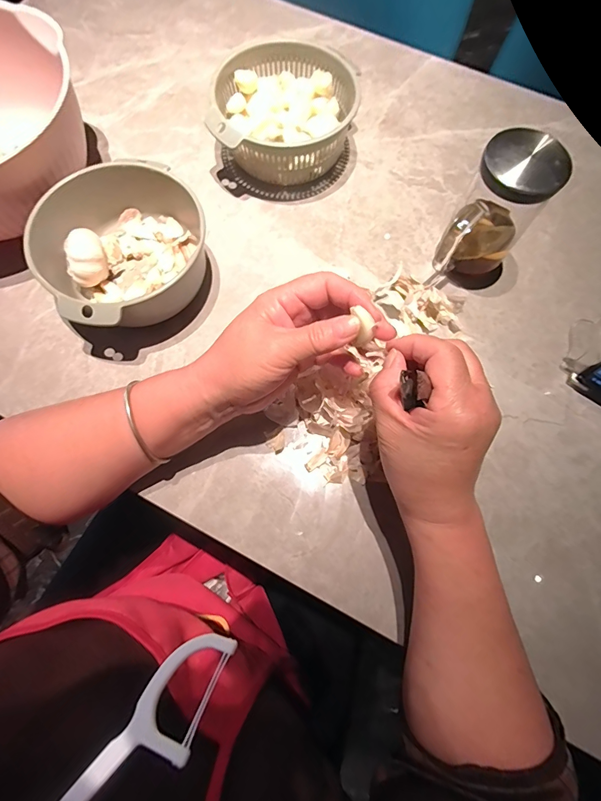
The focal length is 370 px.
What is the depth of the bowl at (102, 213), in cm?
38.4
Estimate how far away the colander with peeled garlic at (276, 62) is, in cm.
44.5
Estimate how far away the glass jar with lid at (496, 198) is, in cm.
36.4
